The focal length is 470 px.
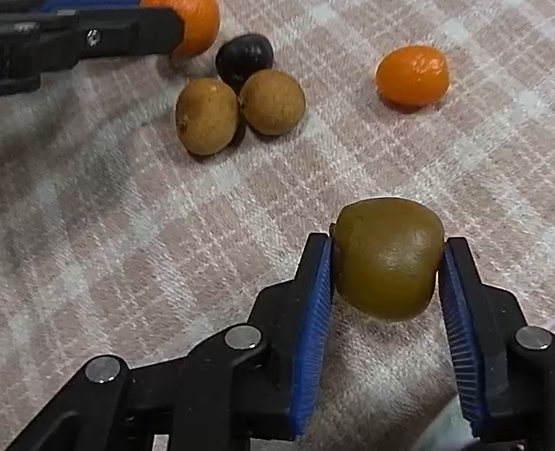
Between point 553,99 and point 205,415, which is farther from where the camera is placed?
point 553,99

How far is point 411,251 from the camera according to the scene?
0.118m

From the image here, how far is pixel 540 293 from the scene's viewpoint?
0.141m

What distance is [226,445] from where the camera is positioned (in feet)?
0.208

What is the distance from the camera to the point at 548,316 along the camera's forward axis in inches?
5.42

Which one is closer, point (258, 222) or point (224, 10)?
point (258, 222)

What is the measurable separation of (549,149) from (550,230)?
34 millimetres

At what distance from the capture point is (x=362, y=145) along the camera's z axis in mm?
174

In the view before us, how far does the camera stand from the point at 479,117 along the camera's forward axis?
0.546 ft

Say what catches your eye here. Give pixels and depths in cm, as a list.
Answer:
- green-brown kiwi [388,267]: 11.9 cm
- dark plum [243,57]: 18.2 cm

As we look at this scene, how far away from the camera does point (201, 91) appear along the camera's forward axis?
172mm

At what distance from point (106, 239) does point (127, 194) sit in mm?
21

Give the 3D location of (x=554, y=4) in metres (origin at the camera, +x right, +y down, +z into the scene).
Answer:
(0.131, -0.104, 0.176)

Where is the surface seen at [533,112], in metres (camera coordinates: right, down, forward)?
(0.102, -0.043, 0.163)

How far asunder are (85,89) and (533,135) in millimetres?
207

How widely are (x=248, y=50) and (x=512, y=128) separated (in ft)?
0.366

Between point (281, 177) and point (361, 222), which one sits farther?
point (281, 177)

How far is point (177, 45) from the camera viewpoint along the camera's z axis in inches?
6.63
